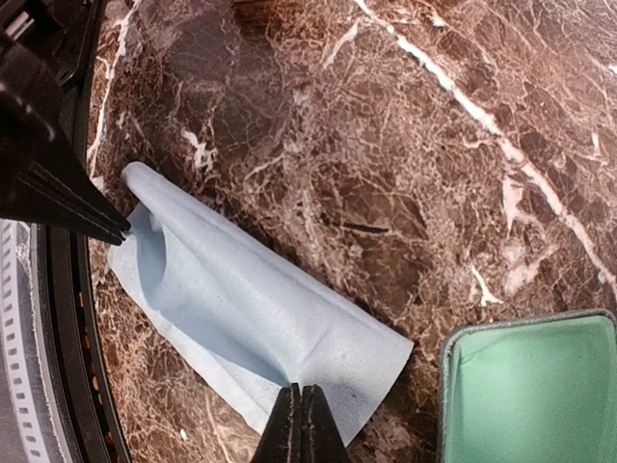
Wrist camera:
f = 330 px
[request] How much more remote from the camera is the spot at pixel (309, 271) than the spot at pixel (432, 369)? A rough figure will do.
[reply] About 0.02 meters further away.
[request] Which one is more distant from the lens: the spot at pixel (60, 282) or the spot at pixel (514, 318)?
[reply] That's the spot at pixel (60, 282).
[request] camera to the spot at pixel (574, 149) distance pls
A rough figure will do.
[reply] The depth is 0.10 meters.
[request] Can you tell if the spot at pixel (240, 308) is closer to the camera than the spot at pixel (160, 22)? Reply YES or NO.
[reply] YES.
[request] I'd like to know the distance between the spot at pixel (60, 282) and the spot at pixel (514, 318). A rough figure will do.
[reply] Just about 0.23 meters.
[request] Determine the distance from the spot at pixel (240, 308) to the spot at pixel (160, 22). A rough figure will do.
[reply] Roughly 0.21 meters.
